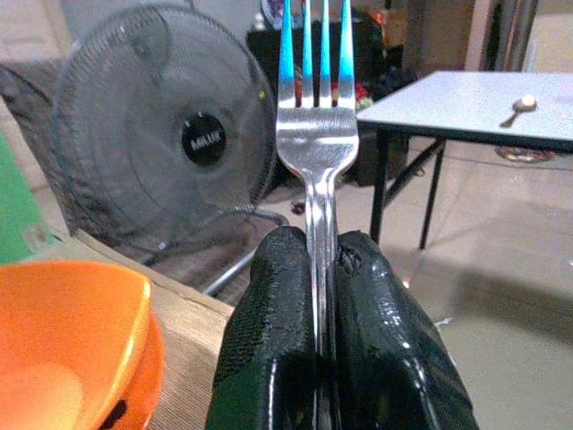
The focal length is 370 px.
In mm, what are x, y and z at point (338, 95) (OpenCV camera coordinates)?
(17, -40, 125)

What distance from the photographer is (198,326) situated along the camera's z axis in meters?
0.280

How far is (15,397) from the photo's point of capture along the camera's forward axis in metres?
0.230

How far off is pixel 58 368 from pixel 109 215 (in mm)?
394

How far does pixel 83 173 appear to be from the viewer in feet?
1.833

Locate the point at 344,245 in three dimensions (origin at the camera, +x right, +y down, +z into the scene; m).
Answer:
(0.013, 0.008, 0.089)

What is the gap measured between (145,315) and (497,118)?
0.718m

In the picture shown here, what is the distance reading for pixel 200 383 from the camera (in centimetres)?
23.6

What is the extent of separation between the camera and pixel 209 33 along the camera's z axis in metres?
0.644

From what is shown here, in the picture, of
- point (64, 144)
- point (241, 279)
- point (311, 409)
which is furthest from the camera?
point (241, 279)

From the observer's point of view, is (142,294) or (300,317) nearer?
(300,317)

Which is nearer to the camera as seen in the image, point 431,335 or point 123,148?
point 431,335

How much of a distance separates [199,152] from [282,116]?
55.8cm

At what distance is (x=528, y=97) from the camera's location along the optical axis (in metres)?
0.715

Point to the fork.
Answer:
(314, 142)

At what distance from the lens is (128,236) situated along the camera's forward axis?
0.630 m

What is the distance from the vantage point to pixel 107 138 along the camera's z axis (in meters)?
0.560

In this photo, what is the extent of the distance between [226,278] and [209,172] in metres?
0.220
